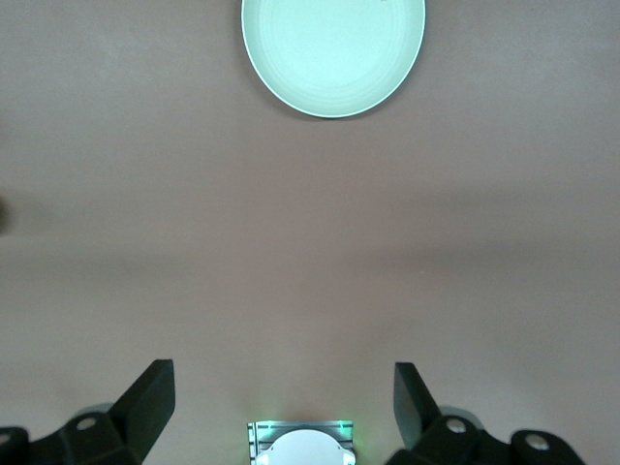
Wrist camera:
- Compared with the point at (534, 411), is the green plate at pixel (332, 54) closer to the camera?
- yes
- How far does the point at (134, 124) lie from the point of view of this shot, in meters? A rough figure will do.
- about 0.51 meters
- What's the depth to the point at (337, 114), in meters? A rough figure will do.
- about 0.50 meters
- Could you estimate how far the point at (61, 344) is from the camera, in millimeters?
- about 626 millimeters
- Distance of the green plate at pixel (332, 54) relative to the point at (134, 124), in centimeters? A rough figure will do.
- about 29 centimeters
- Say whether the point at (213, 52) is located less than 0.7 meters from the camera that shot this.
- yes
